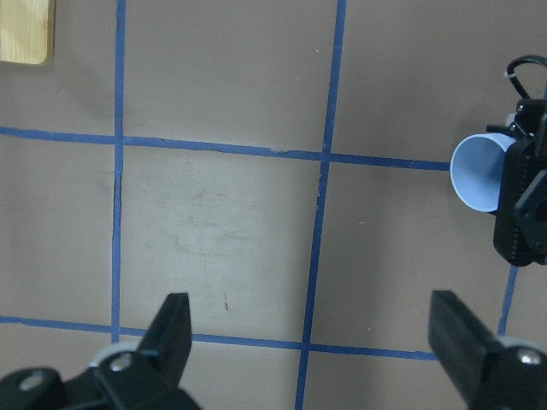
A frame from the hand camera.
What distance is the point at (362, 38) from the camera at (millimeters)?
Roughly 435 millimeters.

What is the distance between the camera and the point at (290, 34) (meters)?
Roughly 0.435 meters.

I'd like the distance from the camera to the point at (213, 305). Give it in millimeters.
Roughly 493 millimeters.

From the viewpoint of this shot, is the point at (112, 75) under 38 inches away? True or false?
True.

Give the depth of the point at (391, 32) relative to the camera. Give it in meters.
Roughly 0.433 meters.

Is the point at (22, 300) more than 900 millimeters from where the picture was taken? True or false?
False.

